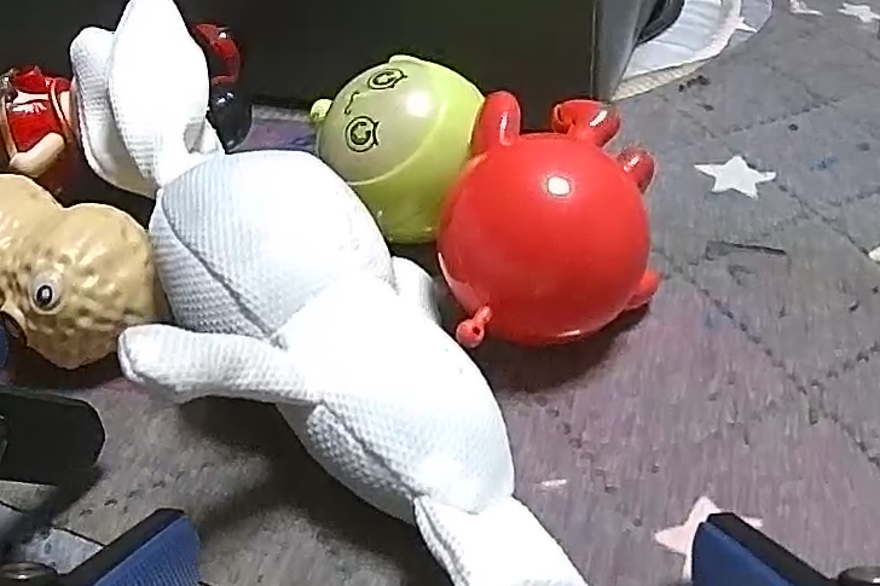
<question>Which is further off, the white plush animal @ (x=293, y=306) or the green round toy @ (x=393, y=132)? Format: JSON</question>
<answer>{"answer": "green round toy"}</answer>
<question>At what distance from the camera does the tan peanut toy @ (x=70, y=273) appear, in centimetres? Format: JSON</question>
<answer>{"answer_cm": 20.4}</answer>
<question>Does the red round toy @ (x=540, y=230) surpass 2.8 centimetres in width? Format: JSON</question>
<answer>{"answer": true}</answer>
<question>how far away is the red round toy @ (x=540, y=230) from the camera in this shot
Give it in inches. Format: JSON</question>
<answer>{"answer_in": 7.7}</answer>
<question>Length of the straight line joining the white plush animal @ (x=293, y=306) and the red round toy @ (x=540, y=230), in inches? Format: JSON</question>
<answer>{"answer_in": 2.2}</answer>
